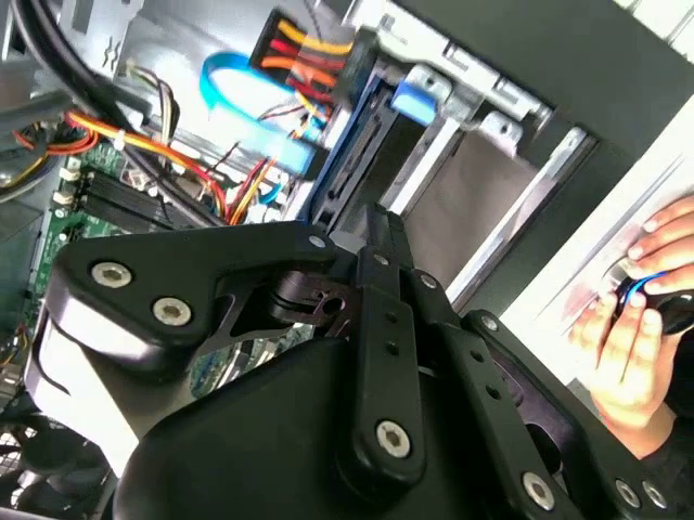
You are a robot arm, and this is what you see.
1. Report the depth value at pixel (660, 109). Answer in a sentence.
That's 0.152 m.
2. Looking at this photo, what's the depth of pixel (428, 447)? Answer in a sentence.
I'd say 0.075 m.
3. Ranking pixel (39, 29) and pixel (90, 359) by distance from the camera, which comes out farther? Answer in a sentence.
Pixel (39, 29) is further away.
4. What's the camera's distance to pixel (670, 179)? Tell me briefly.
0.351 m, roughly.
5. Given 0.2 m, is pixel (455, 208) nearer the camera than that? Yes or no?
no
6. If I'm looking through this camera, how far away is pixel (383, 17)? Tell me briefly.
About 0.139 m.
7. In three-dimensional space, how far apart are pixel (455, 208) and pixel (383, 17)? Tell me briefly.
Approximately 0.156 m.
